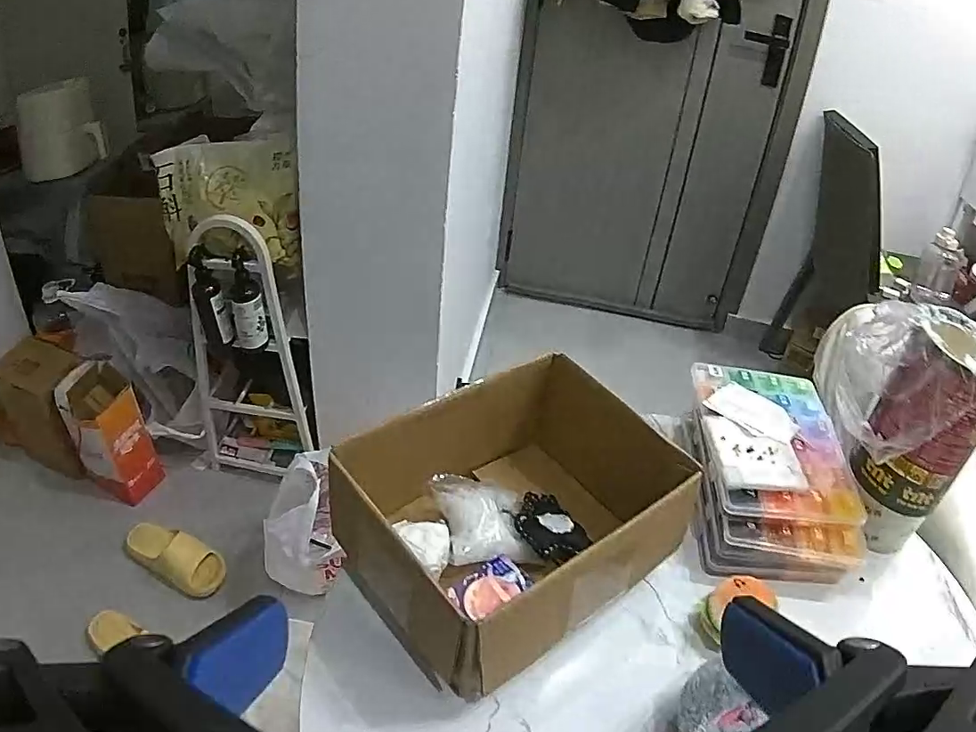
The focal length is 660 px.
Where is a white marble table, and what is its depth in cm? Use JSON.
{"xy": [586, 696], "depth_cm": 40.6}
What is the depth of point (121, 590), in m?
1.14
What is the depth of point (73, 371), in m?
1.16
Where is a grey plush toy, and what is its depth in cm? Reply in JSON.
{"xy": [710, 708], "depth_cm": 35.2}
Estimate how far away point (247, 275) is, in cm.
103.0
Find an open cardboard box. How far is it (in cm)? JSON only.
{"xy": [567, 579], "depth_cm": 36.9}
